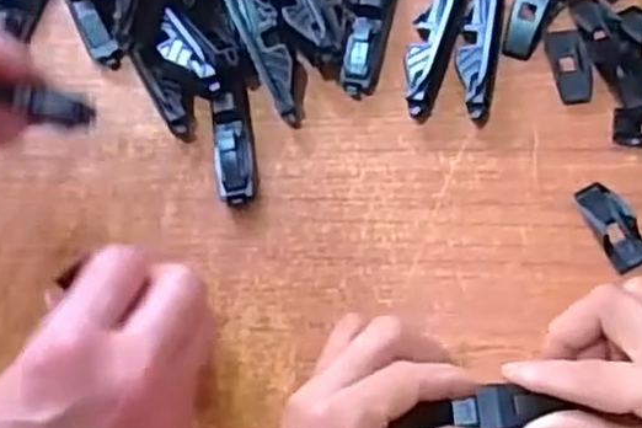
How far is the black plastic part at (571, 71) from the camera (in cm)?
41.8
